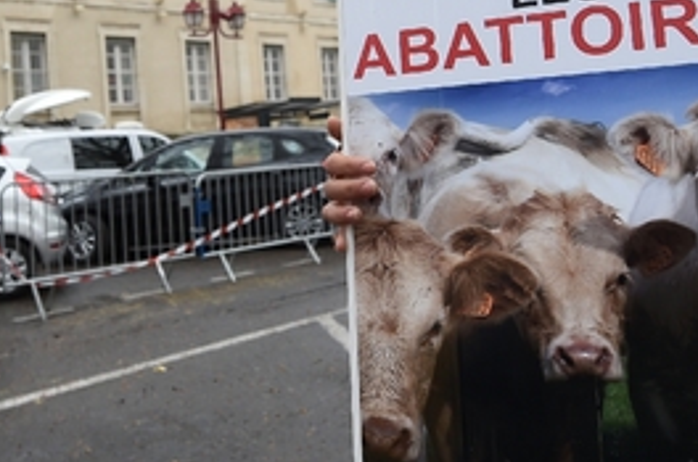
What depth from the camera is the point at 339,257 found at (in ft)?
32.6

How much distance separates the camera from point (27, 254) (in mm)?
8274

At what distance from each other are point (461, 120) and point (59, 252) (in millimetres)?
7668

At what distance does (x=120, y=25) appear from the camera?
80.4ft

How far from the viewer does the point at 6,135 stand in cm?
1191

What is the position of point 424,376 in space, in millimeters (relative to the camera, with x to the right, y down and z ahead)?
(121, 241, 1463)

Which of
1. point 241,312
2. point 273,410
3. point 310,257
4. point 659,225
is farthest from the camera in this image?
point 310,257

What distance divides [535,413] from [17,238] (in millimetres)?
7589

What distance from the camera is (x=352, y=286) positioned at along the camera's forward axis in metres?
1.44

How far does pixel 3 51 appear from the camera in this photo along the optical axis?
21.5 meters

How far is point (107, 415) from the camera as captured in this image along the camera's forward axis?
177 inches

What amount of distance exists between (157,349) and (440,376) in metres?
4.72

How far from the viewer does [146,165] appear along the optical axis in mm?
10582

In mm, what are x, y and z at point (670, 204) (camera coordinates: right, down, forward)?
(504, -49, 1382)

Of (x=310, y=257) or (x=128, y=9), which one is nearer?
(x=310, y=257)

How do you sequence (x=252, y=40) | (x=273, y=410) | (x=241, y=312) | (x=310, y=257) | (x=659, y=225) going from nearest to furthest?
(x=659, y=225) < (x=273, y=410) < (x=241, y=312) < (x=310, y=257) < (x=252, y=40)

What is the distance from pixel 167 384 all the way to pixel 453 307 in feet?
12.7

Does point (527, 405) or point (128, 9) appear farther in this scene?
point (128, 9)

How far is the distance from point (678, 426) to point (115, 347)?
5173 millimetres

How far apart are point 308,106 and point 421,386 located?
22716 millimetres

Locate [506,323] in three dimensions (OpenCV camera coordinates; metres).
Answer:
(0.26, 0.15, 1.45)

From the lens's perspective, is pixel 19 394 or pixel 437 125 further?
pixel 19 394

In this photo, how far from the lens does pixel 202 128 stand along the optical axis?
87.9ft
